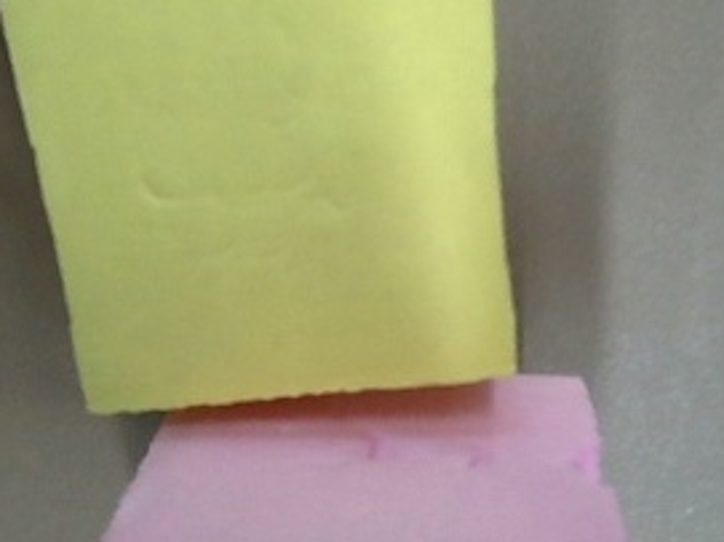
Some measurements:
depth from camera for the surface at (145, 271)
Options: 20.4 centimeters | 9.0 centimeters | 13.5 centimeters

13.5 centimeters

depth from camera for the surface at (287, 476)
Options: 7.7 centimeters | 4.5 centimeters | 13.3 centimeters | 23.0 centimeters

13.3 centimeters

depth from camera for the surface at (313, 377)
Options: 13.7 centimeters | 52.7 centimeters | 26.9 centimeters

13.7 centimeters

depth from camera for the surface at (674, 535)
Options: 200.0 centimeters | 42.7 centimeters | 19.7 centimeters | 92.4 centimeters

19.7 centimeters

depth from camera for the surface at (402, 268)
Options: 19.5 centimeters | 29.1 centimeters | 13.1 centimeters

13.1 centimeters

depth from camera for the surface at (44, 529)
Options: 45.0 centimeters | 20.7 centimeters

20.7 centimeters

